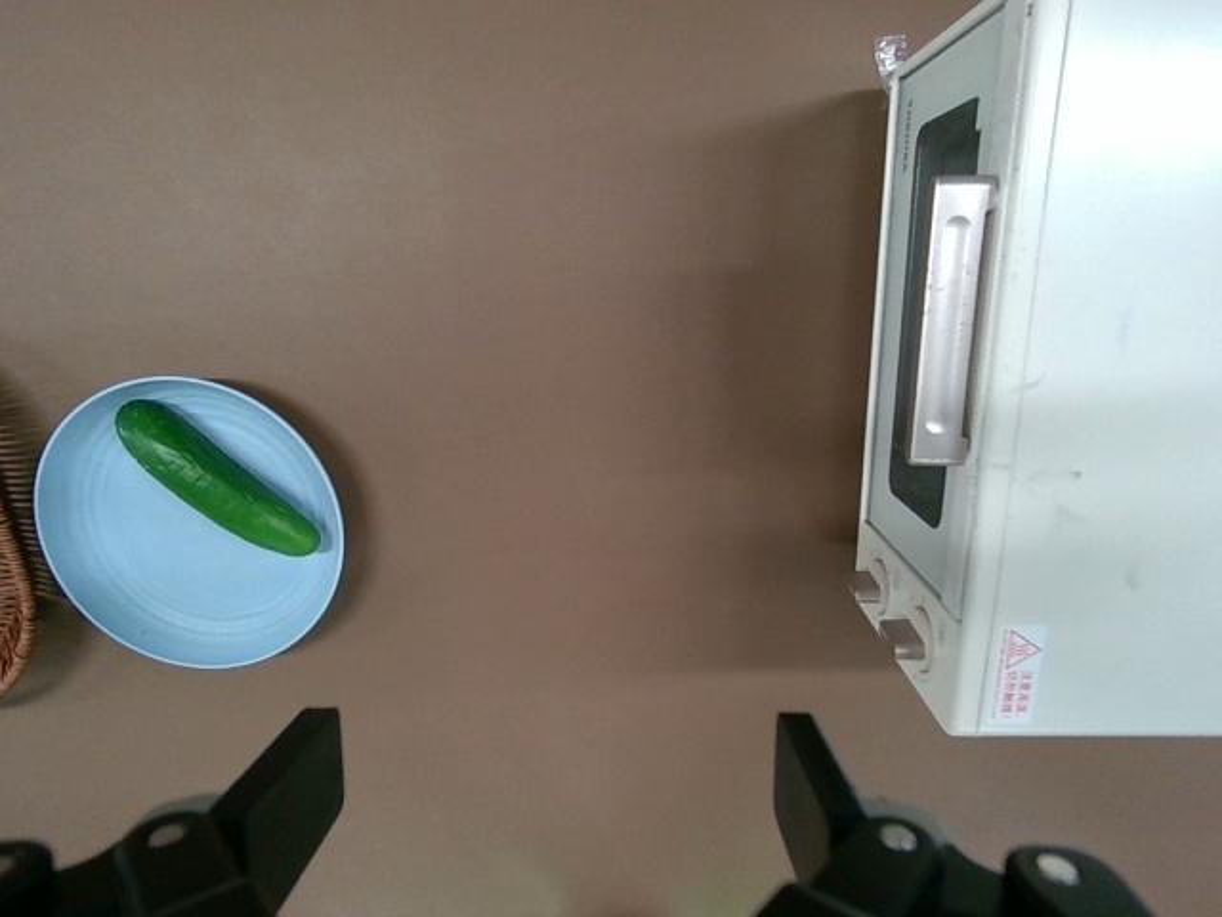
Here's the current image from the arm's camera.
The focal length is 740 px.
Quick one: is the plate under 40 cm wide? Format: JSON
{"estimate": true}

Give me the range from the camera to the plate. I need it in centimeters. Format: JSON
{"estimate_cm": 56.6}

